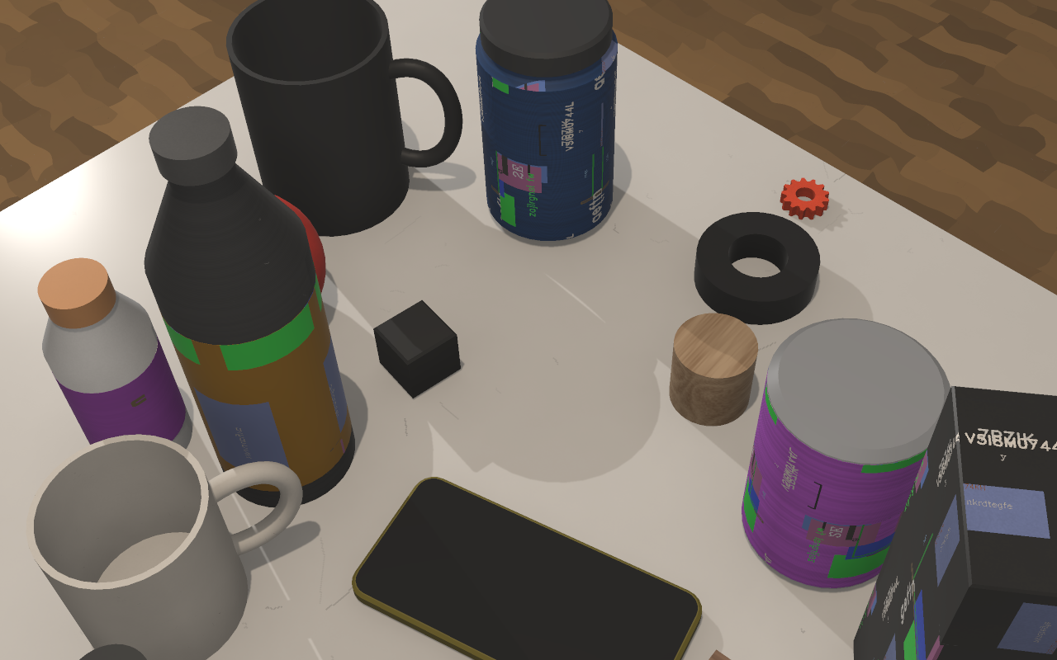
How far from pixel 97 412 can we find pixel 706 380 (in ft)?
0.94

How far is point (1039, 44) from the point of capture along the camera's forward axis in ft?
6.45

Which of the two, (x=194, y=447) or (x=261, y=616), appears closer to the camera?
(x=261, y=616)

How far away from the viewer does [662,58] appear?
6.467ft

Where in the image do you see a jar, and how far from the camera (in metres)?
(547, 114), 0.635 metres

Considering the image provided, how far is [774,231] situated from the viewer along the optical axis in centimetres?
68.8

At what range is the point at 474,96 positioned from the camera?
797 millimetres

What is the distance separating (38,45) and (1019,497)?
197.2 cm

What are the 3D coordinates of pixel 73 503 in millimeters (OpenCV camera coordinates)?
(-197, 75, 543)

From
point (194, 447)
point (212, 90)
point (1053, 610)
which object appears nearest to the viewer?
point (1053, 610)

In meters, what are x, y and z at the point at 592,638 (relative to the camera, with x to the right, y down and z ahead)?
(0.028, 0.135, 0.550)

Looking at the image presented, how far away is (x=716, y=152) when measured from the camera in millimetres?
758

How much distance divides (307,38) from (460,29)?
155 millimetres

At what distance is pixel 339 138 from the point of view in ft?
2.19

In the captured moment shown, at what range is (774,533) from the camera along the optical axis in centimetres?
55.4

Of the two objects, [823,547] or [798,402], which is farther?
[823,547]

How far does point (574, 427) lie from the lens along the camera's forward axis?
632 millimetres

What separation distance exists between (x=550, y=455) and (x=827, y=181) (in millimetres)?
252
